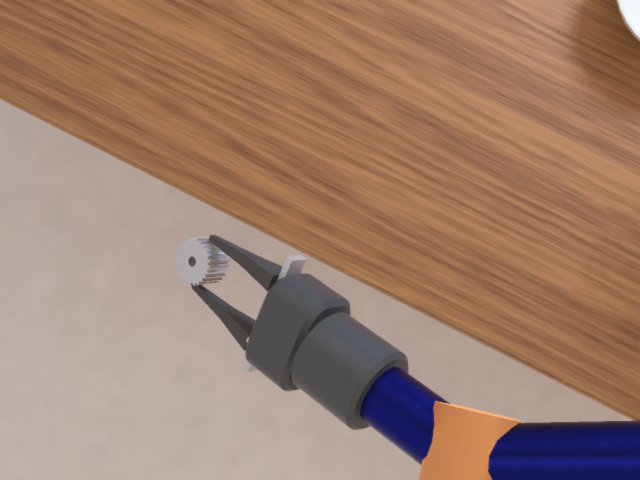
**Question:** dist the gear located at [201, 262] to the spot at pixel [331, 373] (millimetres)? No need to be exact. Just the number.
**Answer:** 146

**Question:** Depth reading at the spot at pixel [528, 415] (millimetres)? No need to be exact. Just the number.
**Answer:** 1566

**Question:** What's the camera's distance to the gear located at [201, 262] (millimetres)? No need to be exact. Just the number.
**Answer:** 695

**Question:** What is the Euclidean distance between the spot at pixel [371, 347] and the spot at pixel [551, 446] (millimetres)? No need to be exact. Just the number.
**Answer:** 127

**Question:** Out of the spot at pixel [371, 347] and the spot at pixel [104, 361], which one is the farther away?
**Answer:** spot at pixel [104, 361]

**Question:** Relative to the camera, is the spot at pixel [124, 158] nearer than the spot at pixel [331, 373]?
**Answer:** no

